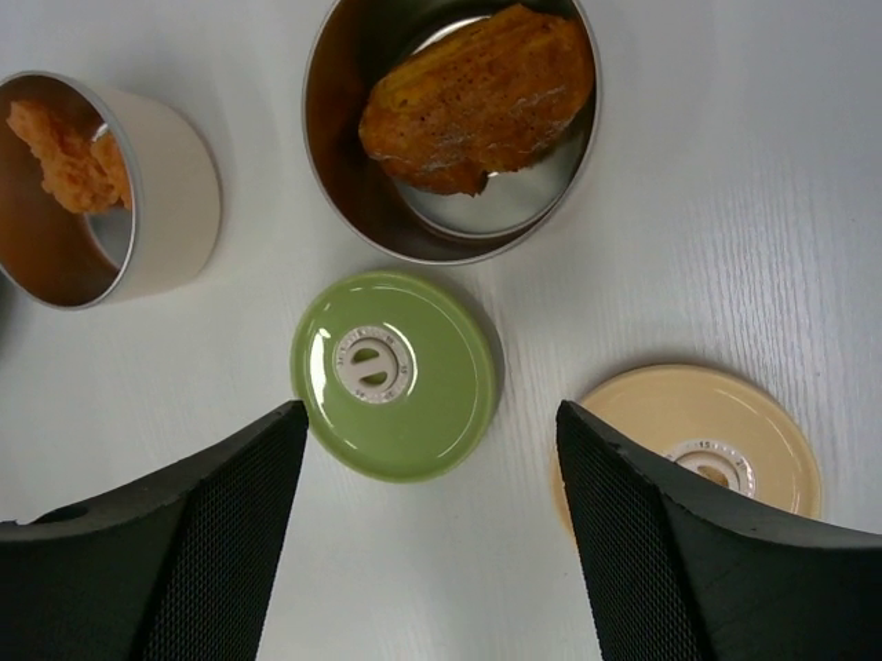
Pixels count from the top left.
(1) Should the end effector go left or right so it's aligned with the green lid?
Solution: Left
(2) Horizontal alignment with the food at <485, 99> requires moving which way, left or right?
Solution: Right
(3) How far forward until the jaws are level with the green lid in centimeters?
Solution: 8.8cm
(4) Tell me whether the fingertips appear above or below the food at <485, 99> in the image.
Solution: Below
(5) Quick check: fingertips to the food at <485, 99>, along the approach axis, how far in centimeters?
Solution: 11.3cm
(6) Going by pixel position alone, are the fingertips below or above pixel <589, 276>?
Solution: Below
